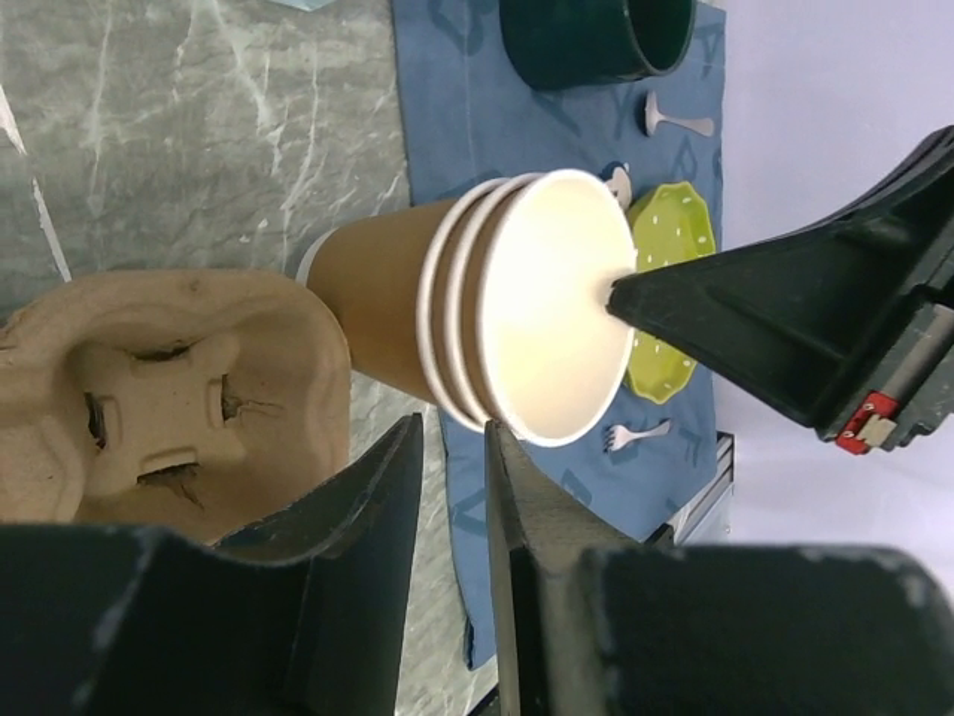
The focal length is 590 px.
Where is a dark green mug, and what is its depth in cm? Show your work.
Location: (564, 44)
Edges: (504, 44), (687, 44)
Size in the image = 687 - 504 = 183 px
True size ~ 10.9 cm
Depth = focal length * true size / size in the image = 590 * 10.9 / 183 = 35.1 cm
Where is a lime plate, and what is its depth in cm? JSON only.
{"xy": [671, 223], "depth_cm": 52.8}
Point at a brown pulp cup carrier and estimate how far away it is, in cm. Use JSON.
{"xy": [176, 399], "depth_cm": 21.5}
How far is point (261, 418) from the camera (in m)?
0.223
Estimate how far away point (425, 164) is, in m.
0.317
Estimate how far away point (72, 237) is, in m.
0.206
